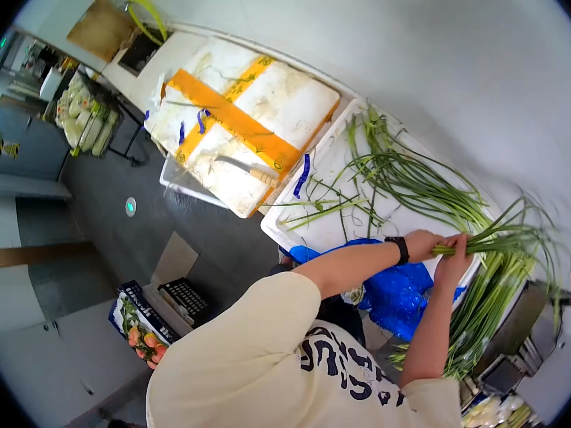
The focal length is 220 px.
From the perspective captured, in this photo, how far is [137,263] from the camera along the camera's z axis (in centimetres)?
170.3

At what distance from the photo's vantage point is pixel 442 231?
1.612 feet

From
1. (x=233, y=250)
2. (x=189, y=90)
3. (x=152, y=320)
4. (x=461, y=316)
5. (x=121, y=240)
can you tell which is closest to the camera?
(x=461, y=316)

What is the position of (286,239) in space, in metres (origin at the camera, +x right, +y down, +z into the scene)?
(0.002, 0.066, 0.573)

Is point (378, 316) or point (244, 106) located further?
point (244, 106)

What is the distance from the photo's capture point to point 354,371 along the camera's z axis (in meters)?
0.250

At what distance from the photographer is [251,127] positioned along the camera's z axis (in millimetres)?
582

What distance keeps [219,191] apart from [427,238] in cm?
55.7

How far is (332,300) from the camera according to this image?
662 millimetres

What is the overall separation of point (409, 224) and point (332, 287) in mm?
315

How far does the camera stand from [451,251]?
0.350 metres

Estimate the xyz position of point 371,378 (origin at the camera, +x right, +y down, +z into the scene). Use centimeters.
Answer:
(12.4, 24.4, 23.8)

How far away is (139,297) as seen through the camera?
3.302 feet

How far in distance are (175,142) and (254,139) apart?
0.289 meters

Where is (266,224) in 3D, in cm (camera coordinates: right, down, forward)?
(-5.0, 2.7, 58.4)

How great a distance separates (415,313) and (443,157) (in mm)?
457

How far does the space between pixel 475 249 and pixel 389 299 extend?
279mm

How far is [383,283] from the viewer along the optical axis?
535 mm

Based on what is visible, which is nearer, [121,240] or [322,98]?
[322,98]

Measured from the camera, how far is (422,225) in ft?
1.671

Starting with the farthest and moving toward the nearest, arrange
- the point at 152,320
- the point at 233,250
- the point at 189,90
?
the point at 233,250
the point at 152,320
the point at 189,90

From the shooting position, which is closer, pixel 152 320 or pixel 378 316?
pixel 378 316

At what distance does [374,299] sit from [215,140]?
63.5 centimetres
